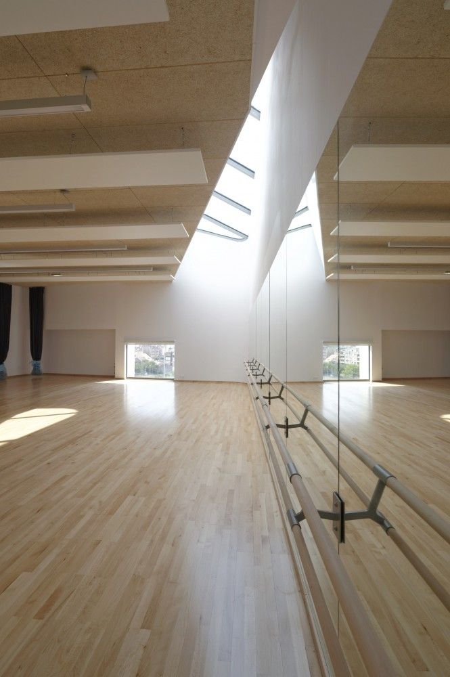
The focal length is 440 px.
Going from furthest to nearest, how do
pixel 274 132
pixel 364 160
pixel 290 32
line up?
pixel 274 132 → pixel 290 32 → pixel 364 160

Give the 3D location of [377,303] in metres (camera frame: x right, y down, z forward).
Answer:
(0.38, -0.09, 1.07)

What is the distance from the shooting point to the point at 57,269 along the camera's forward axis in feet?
41.2

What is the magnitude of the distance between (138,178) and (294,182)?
2486mm

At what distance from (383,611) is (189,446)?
485 centimetres

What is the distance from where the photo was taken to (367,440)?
987 mm

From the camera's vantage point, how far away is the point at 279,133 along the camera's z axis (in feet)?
14.3

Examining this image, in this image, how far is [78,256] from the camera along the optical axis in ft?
34.3

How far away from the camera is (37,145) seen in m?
4.72

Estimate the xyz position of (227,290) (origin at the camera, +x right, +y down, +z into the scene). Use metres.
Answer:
(0.09, -1.58, 14.41)

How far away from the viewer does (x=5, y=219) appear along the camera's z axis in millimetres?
7598

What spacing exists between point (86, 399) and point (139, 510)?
277 inches

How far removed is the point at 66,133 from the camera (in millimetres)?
4445

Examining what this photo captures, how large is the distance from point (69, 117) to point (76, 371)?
13.6 m

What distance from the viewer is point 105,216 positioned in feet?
24.3

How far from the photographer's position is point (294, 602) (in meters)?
2.22

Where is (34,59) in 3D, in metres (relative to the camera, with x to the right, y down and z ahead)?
(-1.39, -2.05, 3.19)

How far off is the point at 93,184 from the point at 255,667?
4.88 meters

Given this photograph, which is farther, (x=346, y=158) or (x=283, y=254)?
(x=283, y=254)

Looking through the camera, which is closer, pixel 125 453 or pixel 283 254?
pixel 283 254

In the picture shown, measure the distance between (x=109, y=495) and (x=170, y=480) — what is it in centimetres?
64

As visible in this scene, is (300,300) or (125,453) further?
(125,453)

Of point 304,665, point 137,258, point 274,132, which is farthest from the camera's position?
point 137,258
